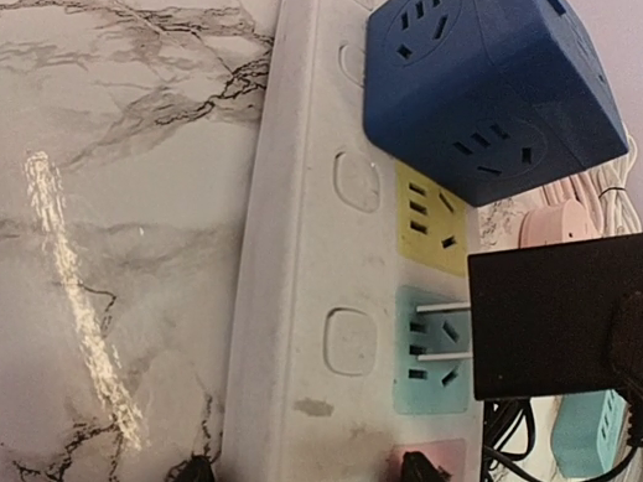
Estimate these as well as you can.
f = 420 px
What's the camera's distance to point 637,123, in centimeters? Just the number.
52.9
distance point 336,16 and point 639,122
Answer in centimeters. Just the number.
65.8
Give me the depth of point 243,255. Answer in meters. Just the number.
0.108
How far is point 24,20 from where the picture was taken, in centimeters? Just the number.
9.0
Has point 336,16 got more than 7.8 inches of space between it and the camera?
No
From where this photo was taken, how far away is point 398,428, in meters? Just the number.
0.097
